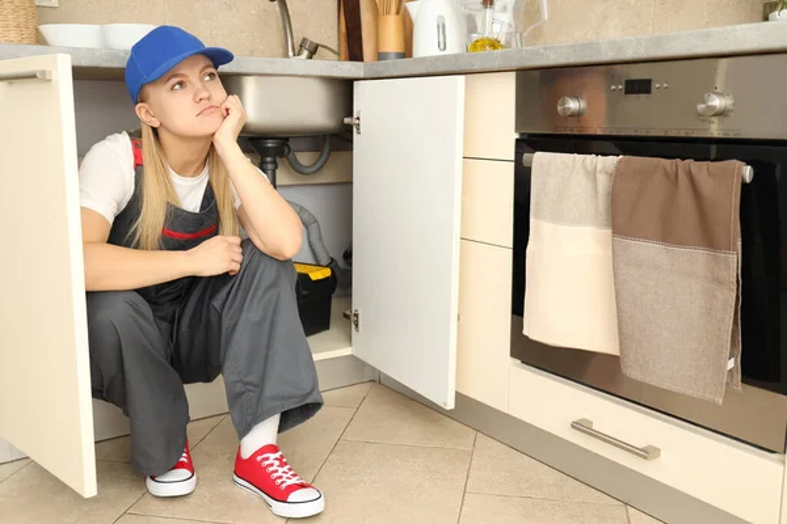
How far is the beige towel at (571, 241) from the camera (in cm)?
152.3
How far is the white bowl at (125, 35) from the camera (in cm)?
177.6
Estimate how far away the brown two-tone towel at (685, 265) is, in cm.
134.2
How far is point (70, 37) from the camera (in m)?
1.778
